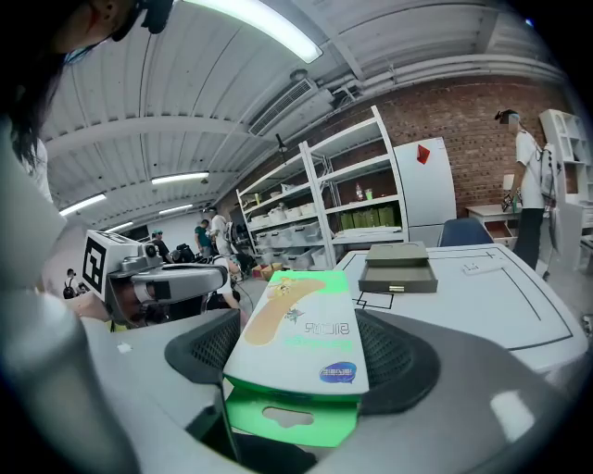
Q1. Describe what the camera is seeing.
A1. A gripper holds a green and white package near a white table with an open box on it, in a workshop with shelves and several people in the background.

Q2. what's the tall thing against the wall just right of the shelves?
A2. A white fridge or cabinet

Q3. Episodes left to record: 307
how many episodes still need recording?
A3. 307 episodes

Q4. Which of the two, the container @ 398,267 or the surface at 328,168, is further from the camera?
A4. The surface at 328,168.

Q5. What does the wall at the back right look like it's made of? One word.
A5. Brick

